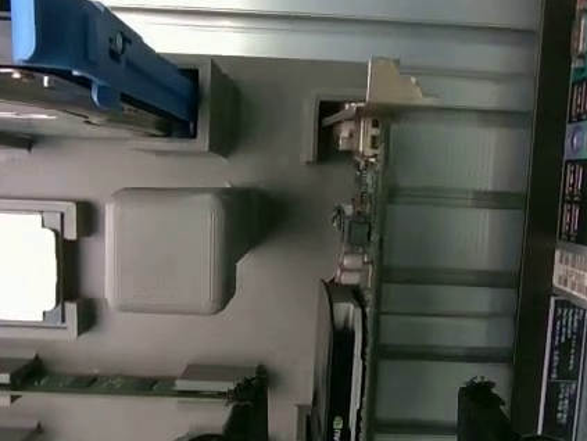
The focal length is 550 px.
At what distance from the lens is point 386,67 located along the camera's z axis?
141mm

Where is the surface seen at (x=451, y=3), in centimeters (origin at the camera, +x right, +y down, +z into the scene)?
(7.6, -10.4, 25.9)

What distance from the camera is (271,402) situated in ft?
0.900

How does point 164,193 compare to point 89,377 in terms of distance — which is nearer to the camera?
point 164,193

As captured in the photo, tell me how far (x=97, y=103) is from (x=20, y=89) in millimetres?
17

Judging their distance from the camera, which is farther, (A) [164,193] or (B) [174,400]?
(B) [174,400]

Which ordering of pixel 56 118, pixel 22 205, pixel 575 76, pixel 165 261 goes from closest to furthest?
pixel 165 261 → pixel 56 118 → pixel 575 76 → pixel 22 205

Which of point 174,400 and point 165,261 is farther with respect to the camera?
point 174,400

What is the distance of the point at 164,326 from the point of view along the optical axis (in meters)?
0.273

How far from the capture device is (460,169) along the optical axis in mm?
265

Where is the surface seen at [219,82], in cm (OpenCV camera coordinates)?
(-3.1, -5.9, 23.8)

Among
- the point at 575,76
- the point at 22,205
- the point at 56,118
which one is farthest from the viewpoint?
the point at 22,205

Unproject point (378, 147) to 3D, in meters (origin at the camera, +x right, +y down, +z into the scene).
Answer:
(0.029, -0.025, 0.185)

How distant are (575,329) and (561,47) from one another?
13.2 centimetres

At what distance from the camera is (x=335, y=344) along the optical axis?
19.4 cm

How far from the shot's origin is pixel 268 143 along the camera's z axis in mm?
265

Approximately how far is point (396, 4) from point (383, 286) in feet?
0.449

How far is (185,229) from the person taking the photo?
12.6 cm

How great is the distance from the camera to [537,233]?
24.9 cm

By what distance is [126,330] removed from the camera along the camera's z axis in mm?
274

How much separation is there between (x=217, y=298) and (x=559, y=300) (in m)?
0.190

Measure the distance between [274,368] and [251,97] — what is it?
0.133 metres

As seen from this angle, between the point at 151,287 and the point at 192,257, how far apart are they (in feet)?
0.039
